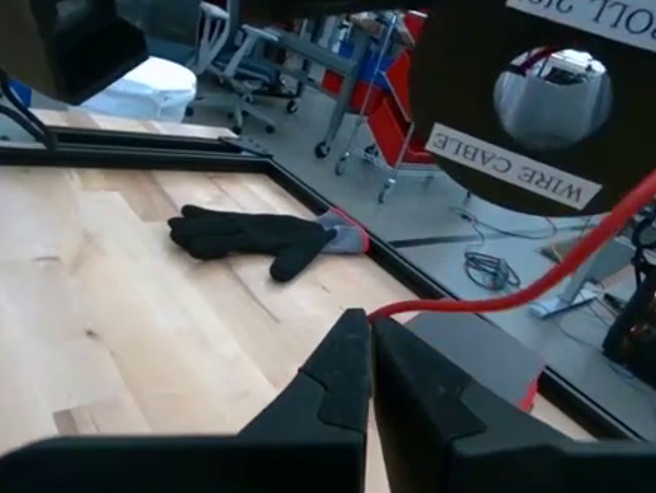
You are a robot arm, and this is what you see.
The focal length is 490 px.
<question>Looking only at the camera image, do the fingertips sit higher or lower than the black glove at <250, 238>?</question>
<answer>Lower</answer>
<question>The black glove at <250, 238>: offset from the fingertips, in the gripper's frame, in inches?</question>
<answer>3.3 in to the left, then 4.1 in down, then 14.2 in forward</answer>
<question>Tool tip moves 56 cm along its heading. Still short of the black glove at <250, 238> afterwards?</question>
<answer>No</answer>
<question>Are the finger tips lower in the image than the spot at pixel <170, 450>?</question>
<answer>No</answer>
